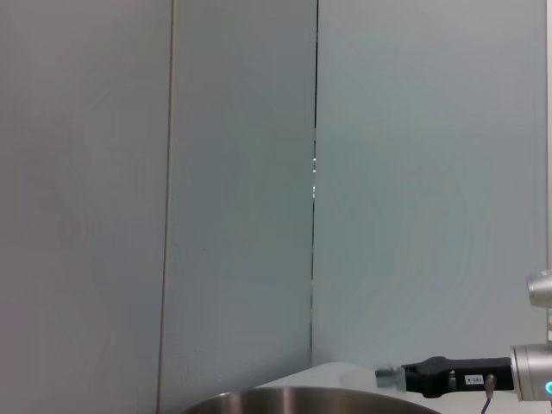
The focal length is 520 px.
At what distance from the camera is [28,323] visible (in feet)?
1.701

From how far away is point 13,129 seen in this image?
506mm

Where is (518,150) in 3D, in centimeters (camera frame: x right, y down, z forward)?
(37.9, -9.0, 80.9)

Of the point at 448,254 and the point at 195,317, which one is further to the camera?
the point at 448,254

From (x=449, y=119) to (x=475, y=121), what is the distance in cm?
4.1

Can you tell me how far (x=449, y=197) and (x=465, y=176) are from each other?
0.137ft

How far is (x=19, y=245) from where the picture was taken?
20.14 inches

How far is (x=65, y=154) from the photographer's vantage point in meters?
0.552

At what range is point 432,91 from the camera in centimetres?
88.8

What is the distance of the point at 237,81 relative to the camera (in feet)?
2.637

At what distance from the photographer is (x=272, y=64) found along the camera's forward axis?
884 millimetres

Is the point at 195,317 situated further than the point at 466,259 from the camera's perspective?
No

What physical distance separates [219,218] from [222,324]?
0.155m

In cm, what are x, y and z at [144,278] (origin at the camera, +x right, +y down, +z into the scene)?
(-15.3, 8.4, 64.2)

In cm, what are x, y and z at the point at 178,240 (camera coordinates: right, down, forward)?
(-12.1, 4.1, 69.2)

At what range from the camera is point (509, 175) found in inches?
32.07

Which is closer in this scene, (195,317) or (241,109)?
(195,317)

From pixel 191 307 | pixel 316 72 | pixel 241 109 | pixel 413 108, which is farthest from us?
pixel 316 72

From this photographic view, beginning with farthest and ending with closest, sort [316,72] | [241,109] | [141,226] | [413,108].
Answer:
1. [316,72]
2. [413,108]
3. [241,109]
4. [141,226]

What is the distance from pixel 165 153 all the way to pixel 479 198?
496 mm

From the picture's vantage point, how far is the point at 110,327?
1.970 ft

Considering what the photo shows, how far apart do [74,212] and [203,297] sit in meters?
0.241

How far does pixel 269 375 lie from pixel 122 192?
0.426 meters
